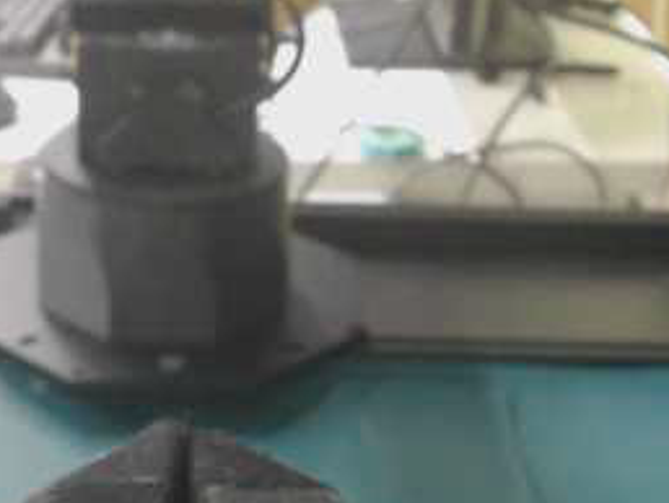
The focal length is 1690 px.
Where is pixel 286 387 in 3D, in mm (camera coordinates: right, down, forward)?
(-23, 66, 813)

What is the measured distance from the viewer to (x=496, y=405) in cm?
80.8

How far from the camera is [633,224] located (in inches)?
38.34

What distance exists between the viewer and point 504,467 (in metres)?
0.755

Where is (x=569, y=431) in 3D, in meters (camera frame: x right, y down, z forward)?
(0.108, 0.084, 0.787)

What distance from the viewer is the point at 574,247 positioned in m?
0.987

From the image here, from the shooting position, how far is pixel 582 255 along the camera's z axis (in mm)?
982

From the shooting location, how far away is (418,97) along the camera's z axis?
1.515 meters

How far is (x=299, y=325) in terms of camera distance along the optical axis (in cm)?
83.6

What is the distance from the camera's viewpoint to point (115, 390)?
782mm

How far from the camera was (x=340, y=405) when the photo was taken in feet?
2.628

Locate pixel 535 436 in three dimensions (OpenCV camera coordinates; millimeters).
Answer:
(92, 85, 781)
